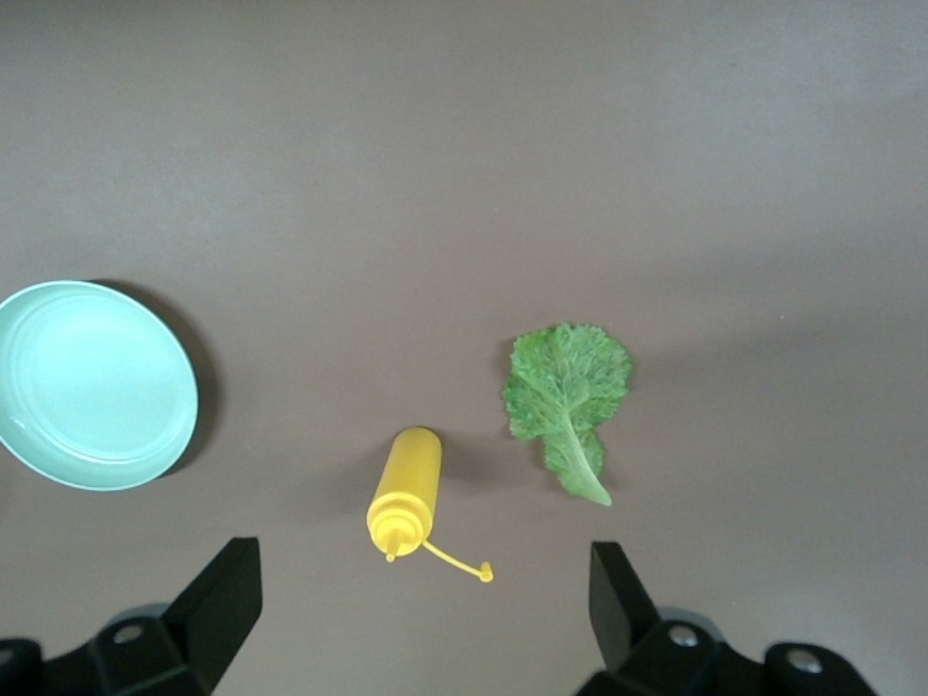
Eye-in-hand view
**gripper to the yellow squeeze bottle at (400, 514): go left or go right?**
I'd say left.

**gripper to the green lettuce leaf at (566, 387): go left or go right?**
I'd say right.

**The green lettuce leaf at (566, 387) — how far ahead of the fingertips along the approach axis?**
About 33.7 centimeters, forward only.

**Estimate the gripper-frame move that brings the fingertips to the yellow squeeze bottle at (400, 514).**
Move the gripper 3.4 centimeters to the left, 8.1 centimeters down and 22.1 centimeters forward.

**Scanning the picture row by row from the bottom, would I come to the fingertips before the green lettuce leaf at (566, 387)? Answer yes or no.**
Yes.

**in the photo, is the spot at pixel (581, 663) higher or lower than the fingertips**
The spot at pixel (581, 663) is lower in the photo.

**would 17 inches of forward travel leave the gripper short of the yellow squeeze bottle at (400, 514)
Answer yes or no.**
no

